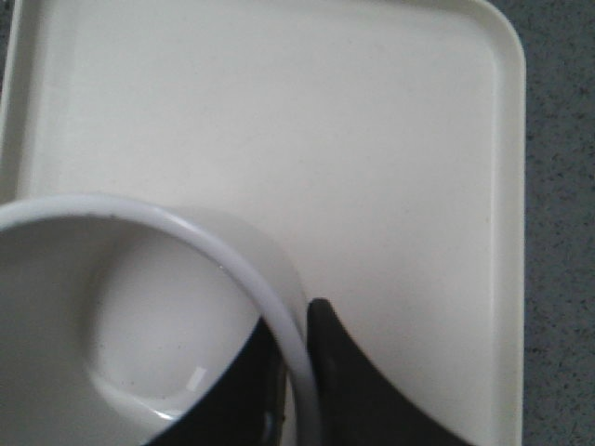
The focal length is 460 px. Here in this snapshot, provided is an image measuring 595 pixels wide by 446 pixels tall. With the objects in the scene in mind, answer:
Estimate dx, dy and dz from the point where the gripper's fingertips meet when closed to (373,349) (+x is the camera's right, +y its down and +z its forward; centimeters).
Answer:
(3.2, 2.9, 8.6)

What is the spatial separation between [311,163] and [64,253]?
0.357 feet

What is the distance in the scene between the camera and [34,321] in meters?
0.14

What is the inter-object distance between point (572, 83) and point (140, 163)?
0.21m

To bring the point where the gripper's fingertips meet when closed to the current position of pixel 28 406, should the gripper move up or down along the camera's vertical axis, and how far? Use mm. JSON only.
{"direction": "down", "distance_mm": 22}

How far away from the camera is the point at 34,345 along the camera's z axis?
0.14 meters

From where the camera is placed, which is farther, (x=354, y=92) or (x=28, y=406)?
(x=354, y=92)

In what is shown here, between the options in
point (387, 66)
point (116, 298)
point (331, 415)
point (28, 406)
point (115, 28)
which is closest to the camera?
point (331, 415)

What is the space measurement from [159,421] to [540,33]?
0.811 feet

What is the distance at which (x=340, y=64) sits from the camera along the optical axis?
0.21 metres

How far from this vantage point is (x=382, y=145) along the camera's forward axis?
211 millimetres

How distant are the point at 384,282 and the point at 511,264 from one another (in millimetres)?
59

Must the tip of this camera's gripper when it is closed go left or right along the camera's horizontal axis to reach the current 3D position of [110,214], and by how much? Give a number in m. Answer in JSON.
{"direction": "left", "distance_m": 0.040}

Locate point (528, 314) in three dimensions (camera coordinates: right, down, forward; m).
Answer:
(0.112, 0.049, 0.220)

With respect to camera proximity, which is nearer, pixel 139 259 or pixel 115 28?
pixel 139 259

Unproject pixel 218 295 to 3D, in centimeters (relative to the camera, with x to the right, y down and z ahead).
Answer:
(-2.7, 2.9, 16.1)

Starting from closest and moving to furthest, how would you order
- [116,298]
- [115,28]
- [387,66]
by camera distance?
[116,298] → [115,28] → [387,66]

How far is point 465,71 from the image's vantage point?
0.727ft

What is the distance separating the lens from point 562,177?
229 mm

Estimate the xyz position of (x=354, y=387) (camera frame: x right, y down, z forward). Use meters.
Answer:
(0.010, 0.029, 0.075)

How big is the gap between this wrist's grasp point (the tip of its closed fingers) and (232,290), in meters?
0.05

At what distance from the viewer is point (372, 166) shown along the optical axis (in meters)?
0.21

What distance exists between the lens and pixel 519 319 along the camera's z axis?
0.20 meters

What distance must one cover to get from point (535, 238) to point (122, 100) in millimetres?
200

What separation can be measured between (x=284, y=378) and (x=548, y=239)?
0.19 metres

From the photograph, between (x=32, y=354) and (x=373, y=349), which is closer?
(x=32, y=354)

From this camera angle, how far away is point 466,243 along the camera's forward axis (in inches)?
8.43
